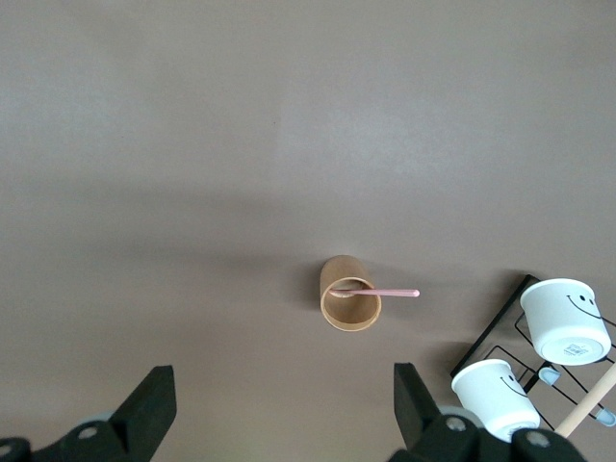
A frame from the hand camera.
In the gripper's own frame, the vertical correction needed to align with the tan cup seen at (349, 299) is 8.9 centimeters down.
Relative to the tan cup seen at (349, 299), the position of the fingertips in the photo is lower.
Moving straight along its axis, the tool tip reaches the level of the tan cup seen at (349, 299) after 39.5 centimeters.
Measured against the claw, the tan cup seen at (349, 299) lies right.
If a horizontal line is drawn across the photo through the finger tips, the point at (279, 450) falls below it.
